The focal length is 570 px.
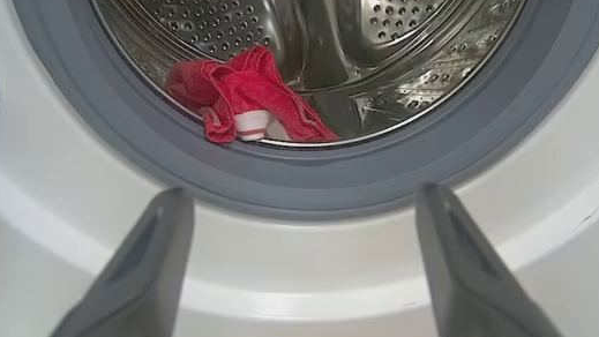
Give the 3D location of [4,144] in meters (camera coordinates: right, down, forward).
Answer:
(-0.188, -0.015, 0.355)

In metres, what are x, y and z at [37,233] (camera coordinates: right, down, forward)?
(-0.176, 0.044, 0.377)

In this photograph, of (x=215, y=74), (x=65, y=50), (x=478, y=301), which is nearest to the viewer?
(x=478, y=301)

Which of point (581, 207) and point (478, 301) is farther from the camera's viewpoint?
point (581, 207)

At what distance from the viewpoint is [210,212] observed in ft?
1.30

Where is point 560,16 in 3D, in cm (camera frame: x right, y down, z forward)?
(15.7, -9.1, 33.3)

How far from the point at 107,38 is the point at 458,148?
0.24 m

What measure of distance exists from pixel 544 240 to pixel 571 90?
0.11 meters

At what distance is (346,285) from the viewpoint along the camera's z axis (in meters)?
0.44

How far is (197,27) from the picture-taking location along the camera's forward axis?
696 mm

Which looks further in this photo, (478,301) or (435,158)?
(435,158)

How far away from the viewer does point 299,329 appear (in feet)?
1.43

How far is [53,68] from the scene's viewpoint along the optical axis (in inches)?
12.87

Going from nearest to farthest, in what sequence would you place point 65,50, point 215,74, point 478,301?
point 478,301
point 65,50
point 215,74

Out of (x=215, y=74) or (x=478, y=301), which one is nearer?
(x=478, y=301)

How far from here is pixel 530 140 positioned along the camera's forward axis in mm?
376

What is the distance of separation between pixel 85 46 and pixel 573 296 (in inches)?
15.51

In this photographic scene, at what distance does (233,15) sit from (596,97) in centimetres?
45.4

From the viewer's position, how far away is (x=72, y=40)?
1.053ft

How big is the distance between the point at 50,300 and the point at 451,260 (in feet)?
1.28

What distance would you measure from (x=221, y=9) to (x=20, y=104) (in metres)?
0.39

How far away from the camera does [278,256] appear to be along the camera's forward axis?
0.42m

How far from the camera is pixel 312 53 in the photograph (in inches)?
27.61
